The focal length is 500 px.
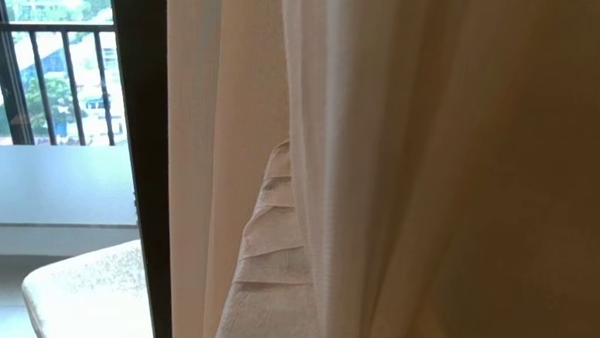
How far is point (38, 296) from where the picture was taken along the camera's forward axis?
1340mm

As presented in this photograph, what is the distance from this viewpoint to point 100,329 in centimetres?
124.6

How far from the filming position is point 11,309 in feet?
5.89

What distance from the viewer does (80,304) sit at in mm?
1324

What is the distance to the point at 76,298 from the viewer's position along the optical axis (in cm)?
134.2

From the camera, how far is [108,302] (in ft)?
4.38

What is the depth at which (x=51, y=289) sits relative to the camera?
1.37 m
